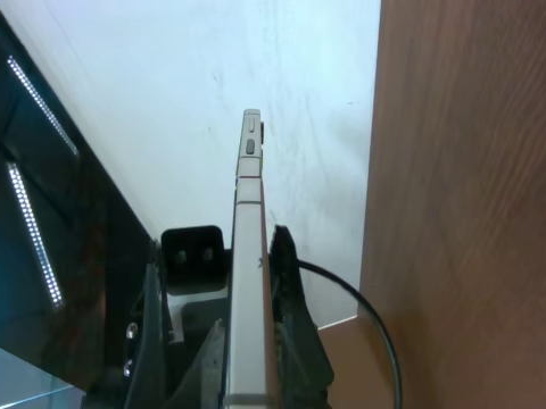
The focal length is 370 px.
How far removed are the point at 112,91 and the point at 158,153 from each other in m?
0.105

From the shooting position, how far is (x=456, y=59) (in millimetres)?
329

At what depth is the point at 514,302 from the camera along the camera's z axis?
35.0cm

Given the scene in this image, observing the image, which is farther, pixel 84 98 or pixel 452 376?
pixel 452 376

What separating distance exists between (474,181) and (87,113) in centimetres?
42.8

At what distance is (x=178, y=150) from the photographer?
1.642 feet

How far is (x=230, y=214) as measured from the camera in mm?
619

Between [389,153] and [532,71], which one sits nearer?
[532,71]

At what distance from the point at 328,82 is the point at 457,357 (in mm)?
399

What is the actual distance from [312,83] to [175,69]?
0.173 metres

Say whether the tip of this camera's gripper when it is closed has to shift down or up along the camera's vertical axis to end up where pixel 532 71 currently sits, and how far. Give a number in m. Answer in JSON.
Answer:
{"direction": "up", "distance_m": 0.126}

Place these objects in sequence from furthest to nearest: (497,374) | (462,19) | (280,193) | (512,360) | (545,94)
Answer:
(280,193) → (497,374) → (512,360) → (462,19) → (545,94)

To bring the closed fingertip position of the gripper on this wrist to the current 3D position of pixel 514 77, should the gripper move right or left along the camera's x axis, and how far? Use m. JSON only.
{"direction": "right", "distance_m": 0.181}

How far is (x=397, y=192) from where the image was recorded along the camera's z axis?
535 millimetres

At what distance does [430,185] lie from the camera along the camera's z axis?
439 mm

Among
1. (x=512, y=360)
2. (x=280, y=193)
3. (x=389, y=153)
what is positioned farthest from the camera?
(x=280, y=193)

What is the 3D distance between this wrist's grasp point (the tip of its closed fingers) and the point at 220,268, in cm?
15.7

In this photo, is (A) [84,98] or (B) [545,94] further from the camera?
(A) [84,98]

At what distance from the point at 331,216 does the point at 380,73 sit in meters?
0.290

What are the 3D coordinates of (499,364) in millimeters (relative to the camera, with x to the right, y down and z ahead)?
(242, 171, 403)

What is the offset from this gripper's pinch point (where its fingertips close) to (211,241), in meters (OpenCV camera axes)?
(-0.038, -0.009, 0.159)

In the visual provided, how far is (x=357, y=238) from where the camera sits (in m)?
0.769

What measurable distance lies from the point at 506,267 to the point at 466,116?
143 mm

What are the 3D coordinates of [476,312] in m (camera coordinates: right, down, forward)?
(0.227, 0.122, 0.422)

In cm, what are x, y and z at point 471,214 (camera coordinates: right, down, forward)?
(19.7, 1.0, 37.5)

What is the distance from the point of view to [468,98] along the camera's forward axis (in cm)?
33.1

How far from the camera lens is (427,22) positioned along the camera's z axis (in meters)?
0.354
